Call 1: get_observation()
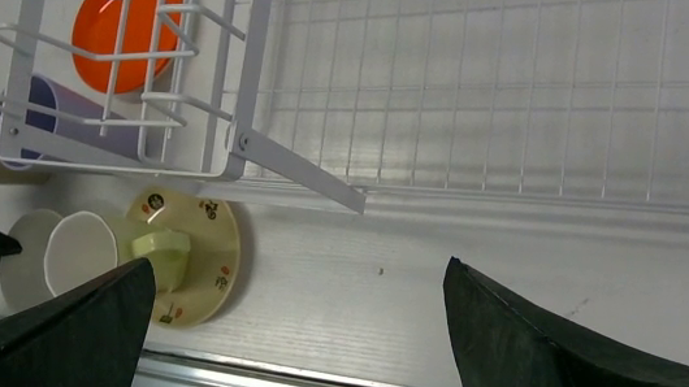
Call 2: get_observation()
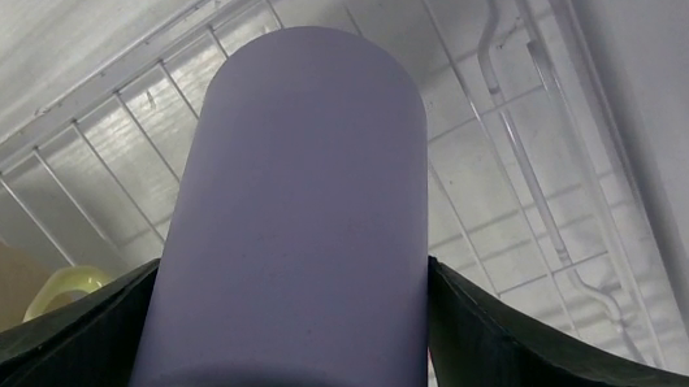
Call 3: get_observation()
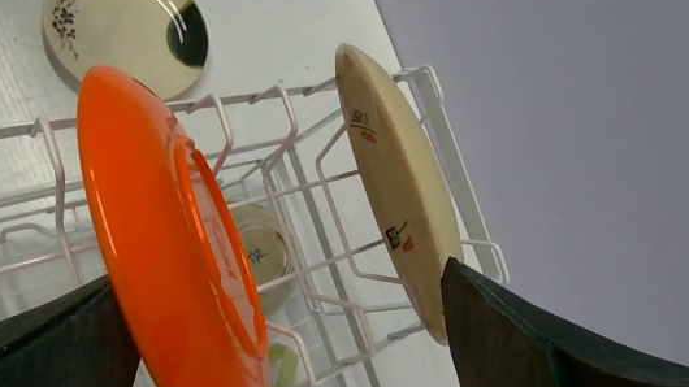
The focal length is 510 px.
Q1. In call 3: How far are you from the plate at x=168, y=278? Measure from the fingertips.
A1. It's 3.6 centimetres.

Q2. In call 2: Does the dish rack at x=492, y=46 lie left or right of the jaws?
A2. Right, as far as I can tell.

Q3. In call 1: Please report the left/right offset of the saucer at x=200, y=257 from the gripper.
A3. 10.9 centimetres left, more or less.

